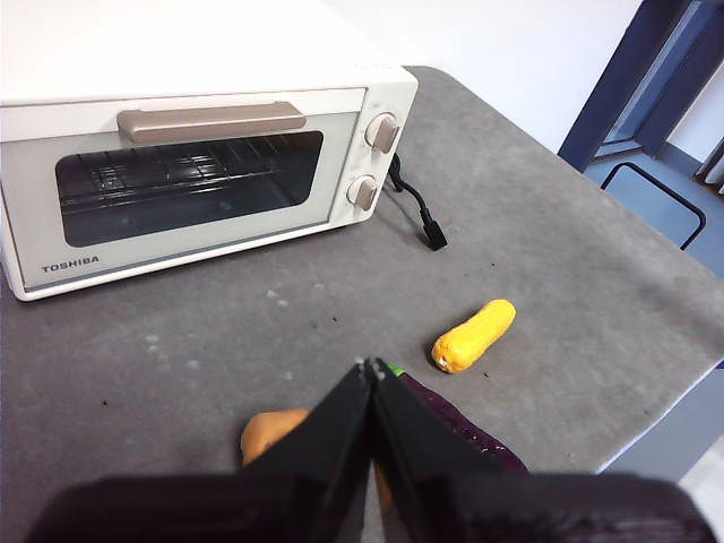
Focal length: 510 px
Should the TCP slide left or right to align with the bumpy yellow vegetable at (x=460, y=345)?
Answer: I'd say right.
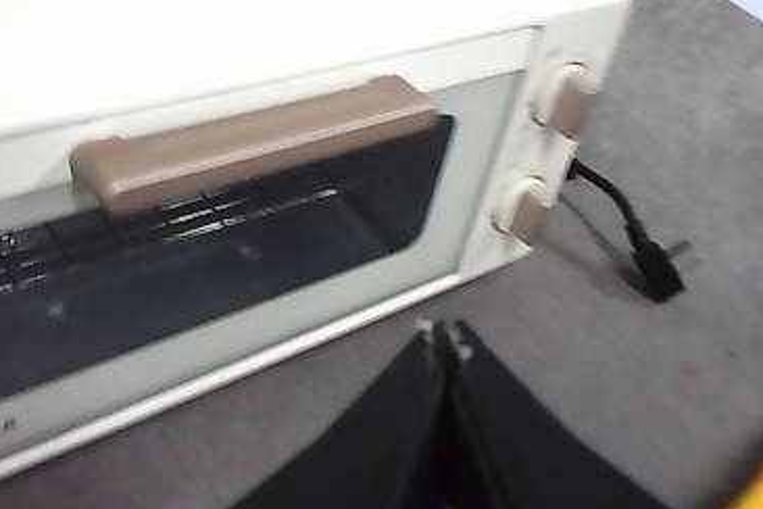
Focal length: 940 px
Should the TCP slide left or right to align with the cream-white oven at (x=140, y=113)?
Answer: I'd say left.
